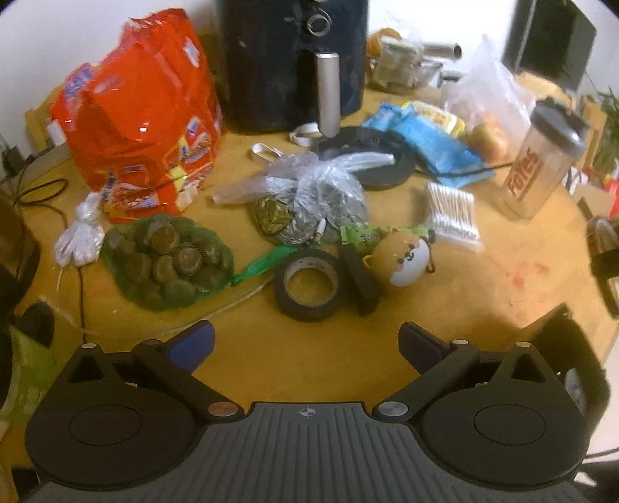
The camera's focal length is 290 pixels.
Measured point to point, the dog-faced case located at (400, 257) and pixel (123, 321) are 28 cm apart.
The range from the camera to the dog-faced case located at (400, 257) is 25 cm.
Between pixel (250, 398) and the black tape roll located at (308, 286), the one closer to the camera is pixel (250, 398).
